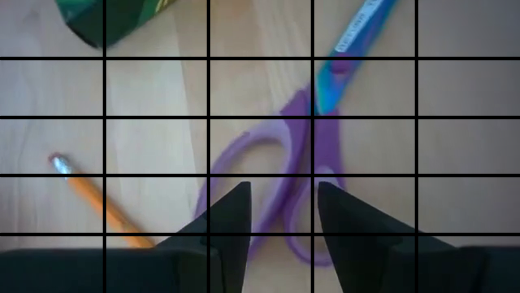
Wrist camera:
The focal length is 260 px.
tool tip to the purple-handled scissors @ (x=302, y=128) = 0.034 meters
